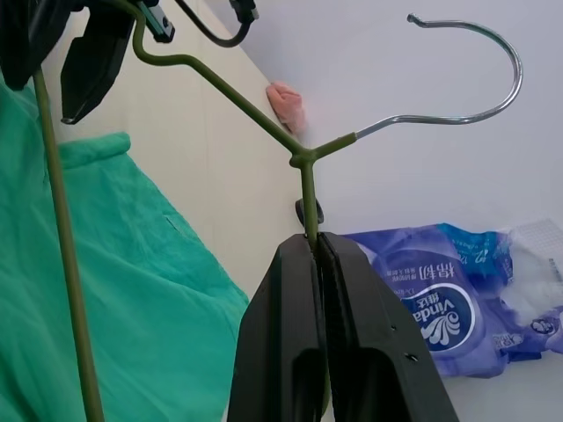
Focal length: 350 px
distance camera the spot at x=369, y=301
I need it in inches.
About 3in
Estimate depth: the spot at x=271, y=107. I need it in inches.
About 33in
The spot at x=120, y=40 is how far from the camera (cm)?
About 21cm
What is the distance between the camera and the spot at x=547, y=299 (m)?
About 0.54m
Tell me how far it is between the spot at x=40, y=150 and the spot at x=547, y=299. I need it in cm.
About 68cm
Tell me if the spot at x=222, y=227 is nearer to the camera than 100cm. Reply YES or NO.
YES
